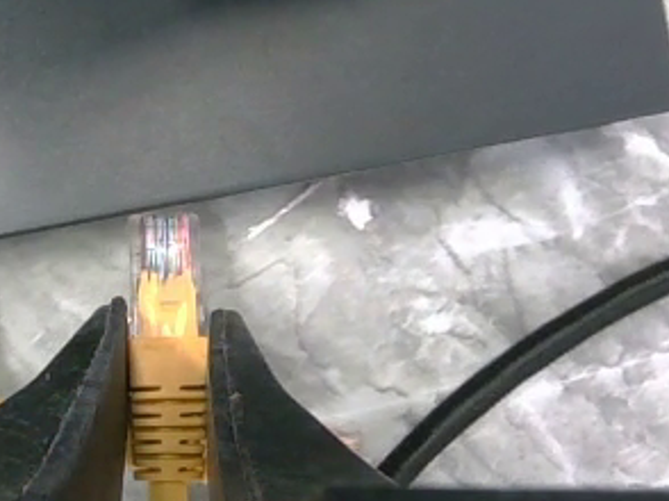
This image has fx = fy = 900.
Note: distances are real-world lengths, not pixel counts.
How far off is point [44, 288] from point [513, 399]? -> 8.9 cm
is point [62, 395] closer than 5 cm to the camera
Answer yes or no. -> no
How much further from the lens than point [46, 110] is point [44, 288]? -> 2.4 cm
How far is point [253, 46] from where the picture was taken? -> 13.8 cm
